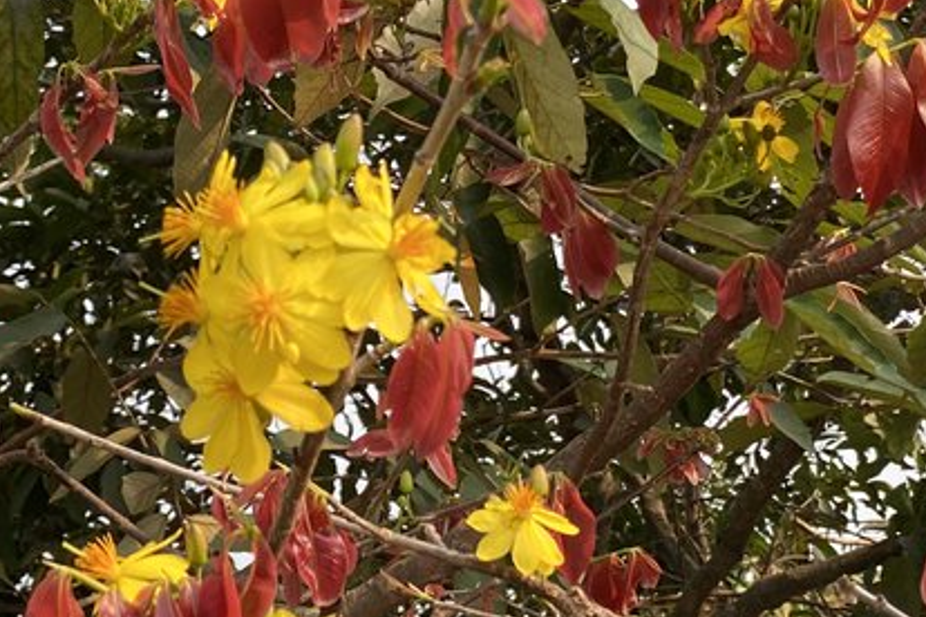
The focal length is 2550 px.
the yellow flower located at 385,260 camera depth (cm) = 83.5
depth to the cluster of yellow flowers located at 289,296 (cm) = 83.6
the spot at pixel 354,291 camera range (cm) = 83.1
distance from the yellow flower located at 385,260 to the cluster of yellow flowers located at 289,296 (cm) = 3.4
